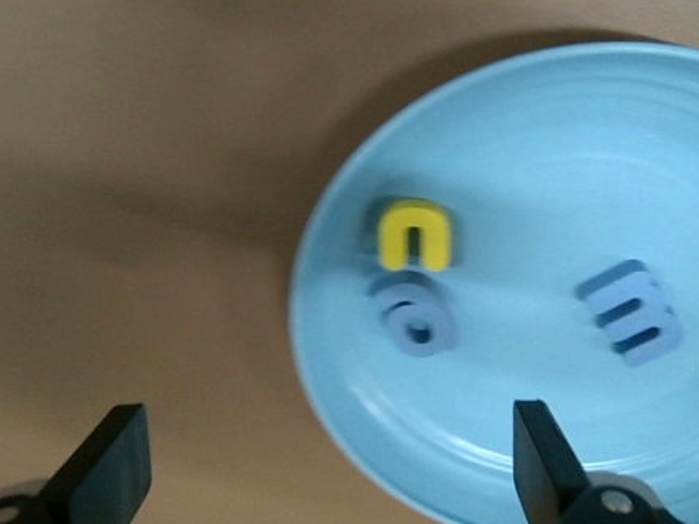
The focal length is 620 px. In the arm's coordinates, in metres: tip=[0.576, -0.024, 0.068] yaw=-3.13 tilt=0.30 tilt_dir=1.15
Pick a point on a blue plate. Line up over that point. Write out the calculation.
Blue plate: at (573, 162)
Going straight down, the gripper lands at: (363, 284)
Error right in the image ≈ 0.070 m
Error up in the image ≈ 0.046 m
Image right, in the arm's axes = (cos(yaw), sin(yaw)) = (cos(-3.13), sin(-3.13)) = (-1.000, -0.012)
Image up, in the arm's axes = (-sin(yaw), cos(yaw)) = (0.012, -1.000)
Move = error right * image right + error up * image up = 0.070 * (-1.000, -0.012) + 0.046 * (0.012, -1.000) = (-0.069, -0.047) m
Target = tip + move = (0.576, -0.024) + (-0.069, -0.047) = (0.507, -0.071) m
Length of the move = sqrt((-0.069)^2 + (-0.047)^2) = 0.083 m
Lined up already (within 0.02 m)? 0.083 >= 0.02, so no
